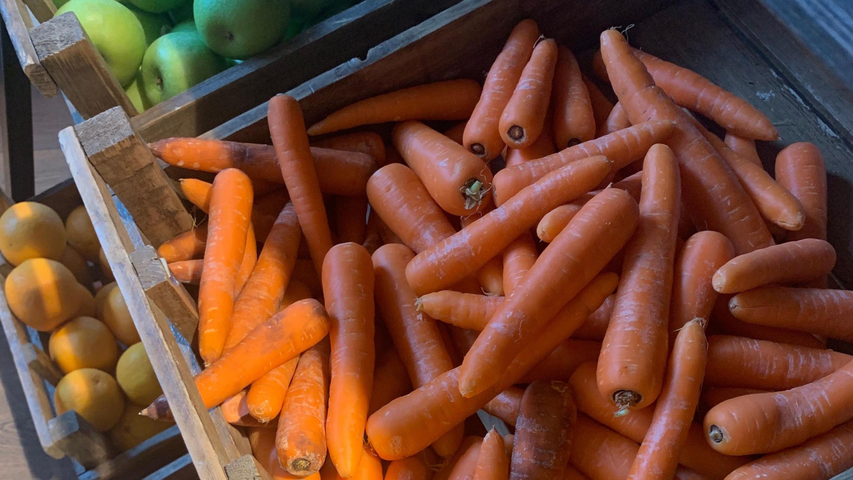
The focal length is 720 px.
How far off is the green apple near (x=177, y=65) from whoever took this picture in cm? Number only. 63.5
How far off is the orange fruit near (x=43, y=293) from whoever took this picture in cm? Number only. 68.1
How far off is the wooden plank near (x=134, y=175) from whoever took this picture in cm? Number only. 52.8
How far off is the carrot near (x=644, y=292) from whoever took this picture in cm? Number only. 45.1
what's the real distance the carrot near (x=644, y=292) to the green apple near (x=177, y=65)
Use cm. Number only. 44.2
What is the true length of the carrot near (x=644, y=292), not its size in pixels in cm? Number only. 16.8
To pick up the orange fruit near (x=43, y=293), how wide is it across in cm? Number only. 7.3
